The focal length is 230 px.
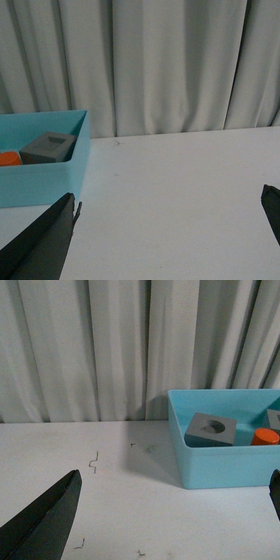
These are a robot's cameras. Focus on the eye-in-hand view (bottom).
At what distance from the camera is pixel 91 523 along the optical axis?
371 mm

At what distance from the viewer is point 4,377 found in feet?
1.80

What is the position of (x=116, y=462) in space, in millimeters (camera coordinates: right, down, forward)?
(-50, 91, 496)

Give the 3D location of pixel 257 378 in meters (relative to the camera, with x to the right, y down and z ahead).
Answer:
(0.302, -0.107, 0.583)

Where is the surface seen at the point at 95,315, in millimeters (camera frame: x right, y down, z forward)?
(-90, -213, 482)

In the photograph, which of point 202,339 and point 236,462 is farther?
point 202,339

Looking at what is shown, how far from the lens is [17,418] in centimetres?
62.4

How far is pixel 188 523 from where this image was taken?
0.37 metres

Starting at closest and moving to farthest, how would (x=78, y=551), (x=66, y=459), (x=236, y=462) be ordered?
(x=78, y=551), (x=236, y=462), (x=66, y=459)

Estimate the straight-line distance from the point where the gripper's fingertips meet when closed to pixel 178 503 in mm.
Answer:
329

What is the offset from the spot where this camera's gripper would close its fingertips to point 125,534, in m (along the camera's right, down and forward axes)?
(-0.036, 0.153, 0.253)

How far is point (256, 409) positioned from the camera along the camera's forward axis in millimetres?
601

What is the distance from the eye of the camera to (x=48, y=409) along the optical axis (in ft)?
2.01

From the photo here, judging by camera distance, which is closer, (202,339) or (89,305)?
(89,305)

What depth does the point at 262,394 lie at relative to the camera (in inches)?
22.84

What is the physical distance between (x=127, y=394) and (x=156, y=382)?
0.08 metres

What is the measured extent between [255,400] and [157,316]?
32.6 cm

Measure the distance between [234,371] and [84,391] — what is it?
1.258 feet

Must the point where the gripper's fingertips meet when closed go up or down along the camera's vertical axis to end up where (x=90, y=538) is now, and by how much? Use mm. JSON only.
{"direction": "down", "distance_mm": 156}

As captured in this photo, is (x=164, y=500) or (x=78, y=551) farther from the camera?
(x=164, y=500)

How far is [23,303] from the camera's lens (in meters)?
0.47

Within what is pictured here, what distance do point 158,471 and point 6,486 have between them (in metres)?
0.29

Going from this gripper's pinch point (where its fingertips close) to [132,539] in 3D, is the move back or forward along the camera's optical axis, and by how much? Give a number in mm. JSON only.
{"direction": "forward", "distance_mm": 246}

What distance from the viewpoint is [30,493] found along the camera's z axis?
42.8cm

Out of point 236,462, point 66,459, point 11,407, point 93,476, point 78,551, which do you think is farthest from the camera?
point 11,407

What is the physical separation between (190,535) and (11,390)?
0.51 metres

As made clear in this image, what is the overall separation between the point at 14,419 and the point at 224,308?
581 mm
